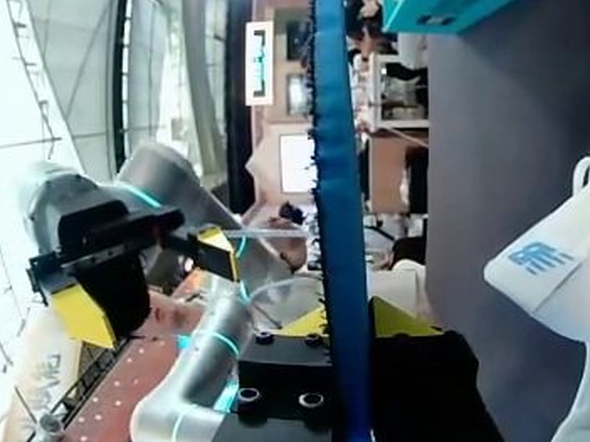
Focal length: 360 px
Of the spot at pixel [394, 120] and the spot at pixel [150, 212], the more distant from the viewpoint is the spot at pixel [394, 120].
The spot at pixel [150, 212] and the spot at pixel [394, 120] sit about 2.49 m from each other.
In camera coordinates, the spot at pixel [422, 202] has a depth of 2.54 m.
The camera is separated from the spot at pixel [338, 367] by 0.07 m.
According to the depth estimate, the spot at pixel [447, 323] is 0.72 m from the camera.
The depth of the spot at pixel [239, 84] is 6.93 m.
